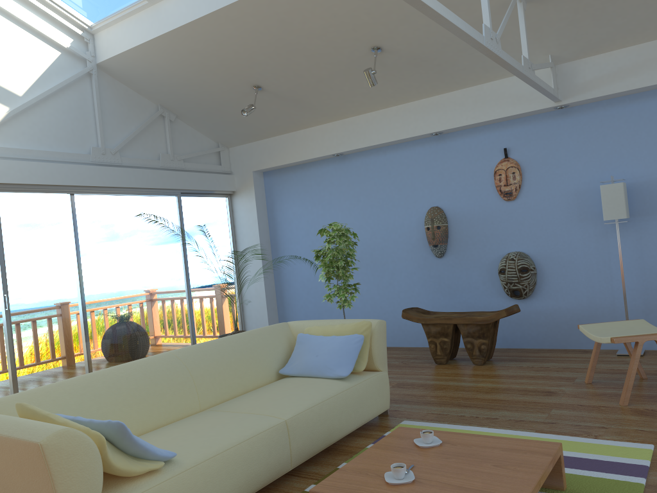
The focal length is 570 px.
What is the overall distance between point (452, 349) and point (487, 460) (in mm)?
2845

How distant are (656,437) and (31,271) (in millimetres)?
4860

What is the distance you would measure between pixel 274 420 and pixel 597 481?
4.95 ft

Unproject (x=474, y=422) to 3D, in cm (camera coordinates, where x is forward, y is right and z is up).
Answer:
(352, 90, -109)

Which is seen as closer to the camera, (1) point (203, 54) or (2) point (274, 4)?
(2) point (274, 4)

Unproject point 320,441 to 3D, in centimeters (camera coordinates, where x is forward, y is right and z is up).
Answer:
(306, -4, -105)

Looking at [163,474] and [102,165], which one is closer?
[163,474]

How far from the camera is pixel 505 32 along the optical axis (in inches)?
184

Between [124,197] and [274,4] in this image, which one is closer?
[274,4]

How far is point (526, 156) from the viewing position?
5.38 meters

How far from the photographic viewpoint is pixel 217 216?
7.04 metres

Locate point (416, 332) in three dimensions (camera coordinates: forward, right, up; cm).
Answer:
(613, 94, -92)

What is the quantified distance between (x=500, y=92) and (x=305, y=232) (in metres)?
2.77

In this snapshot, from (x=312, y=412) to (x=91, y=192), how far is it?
12.0 feet

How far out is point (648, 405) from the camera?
137 inches

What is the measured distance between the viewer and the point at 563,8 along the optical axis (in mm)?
4355

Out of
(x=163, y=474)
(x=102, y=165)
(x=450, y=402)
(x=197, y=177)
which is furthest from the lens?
(x=197, y=177)

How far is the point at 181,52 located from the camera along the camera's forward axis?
17.7 feet

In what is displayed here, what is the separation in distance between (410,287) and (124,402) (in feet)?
12.5

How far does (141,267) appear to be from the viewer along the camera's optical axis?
5.99 meters

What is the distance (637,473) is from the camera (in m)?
2.56

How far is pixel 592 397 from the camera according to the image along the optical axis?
3773 mm

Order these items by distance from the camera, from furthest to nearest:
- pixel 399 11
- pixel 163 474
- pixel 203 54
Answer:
pixel 203 54, pixel 399 11, pixel 163 474
